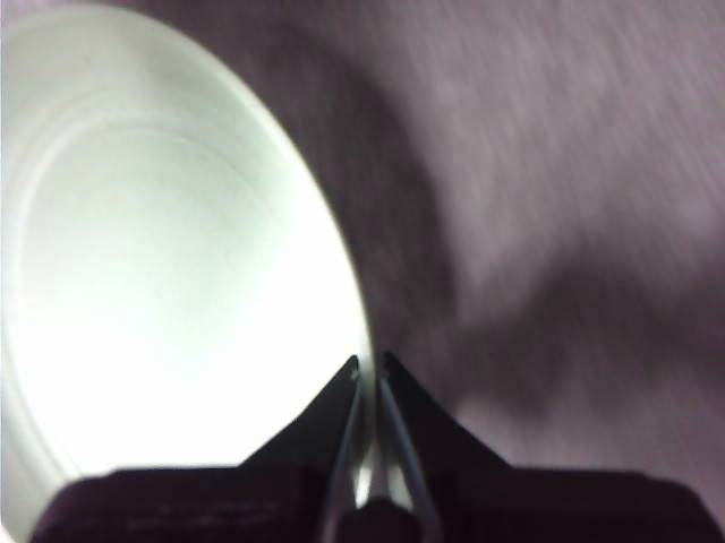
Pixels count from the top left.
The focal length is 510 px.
What's the range from the camera to pixel [54, 258]?
(1) 10 centimeters
(2) 19 centimeters
2

how far away is the green plate @ [171, 284] from the camera in this shot
(1) 24 centimeters
(2) 36 centimeters
(3) 52 centimeters
(4) 17 centimeters
4

Tell me the distance from the viewpoint to pixel [377, 347].
(1) 29 centimeters
(2) 57 centimeters
(3) 14 centimeters
3

